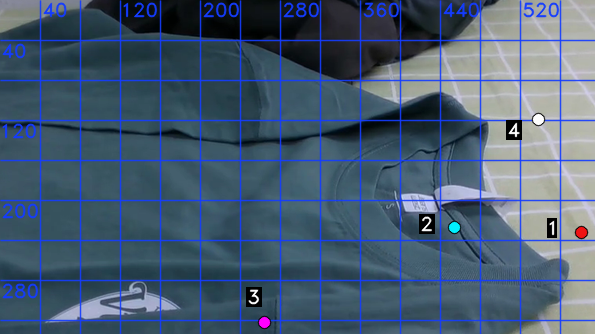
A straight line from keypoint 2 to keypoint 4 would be 0.15m long.
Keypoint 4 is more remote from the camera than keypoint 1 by 0.11m.
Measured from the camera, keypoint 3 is 0.34m away.
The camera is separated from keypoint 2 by 0.39m.
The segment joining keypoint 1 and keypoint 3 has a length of 0.18m.
